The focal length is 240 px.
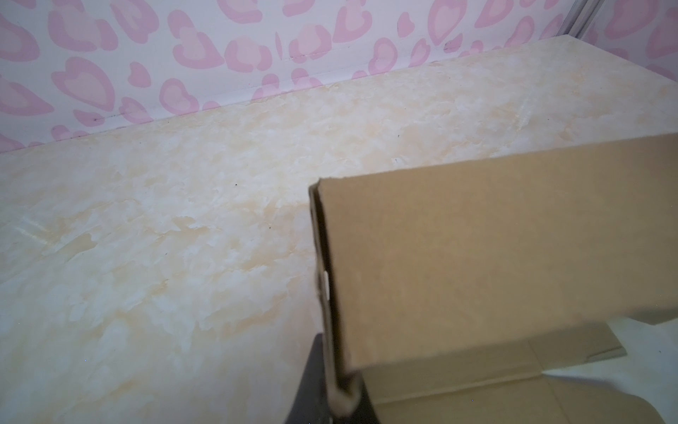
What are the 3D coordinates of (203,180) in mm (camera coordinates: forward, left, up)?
(307, 163, 37)

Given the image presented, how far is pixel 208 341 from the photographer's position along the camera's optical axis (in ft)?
0.644

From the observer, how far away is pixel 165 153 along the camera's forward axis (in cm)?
34.5

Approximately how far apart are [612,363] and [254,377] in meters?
0.256

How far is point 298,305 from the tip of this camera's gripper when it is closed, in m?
0.120

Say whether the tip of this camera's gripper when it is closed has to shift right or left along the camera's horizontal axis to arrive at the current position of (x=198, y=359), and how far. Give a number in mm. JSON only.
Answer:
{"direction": "left", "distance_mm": 103}

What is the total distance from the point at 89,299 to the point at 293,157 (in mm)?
249

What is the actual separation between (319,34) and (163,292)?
41.5cm

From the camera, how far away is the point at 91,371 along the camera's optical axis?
189mm

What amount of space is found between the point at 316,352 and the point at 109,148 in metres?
0.456

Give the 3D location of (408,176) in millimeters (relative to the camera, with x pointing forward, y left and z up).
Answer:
(72, -24, 10)

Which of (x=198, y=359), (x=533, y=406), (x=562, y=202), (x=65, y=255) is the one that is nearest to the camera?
(x=562, y=202)

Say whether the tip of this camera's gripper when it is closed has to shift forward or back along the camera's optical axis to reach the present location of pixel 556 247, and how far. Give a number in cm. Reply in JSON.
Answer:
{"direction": "back", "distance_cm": 3.7}

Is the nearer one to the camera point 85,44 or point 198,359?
point 198,359

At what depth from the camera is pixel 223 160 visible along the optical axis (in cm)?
32.7

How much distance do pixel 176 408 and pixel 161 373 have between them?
0.029 meters

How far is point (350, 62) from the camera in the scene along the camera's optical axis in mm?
443

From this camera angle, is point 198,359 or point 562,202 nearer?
point 562,202

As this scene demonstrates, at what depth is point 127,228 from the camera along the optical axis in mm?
270

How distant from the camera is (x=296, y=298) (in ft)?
0.692

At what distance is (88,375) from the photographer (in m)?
0.187

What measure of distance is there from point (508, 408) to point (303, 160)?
0.287 metres

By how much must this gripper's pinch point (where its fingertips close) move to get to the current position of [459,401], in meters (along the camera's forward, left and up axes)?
(0.060, -0.084, -0.064)

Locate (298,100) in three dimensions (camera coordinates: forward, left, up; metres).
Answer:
(0.401, 0.053, 0.174)

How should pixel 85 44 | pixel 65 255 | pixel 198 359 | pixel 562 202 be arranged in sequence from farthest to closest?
pixel 85 44 > pixel 65 255 > pixel 198 359 > pixel 562 202

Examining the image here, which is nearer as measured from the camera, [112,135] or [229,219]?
[229,219]

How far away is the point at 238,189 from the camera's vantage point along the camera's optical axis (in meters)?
0.293
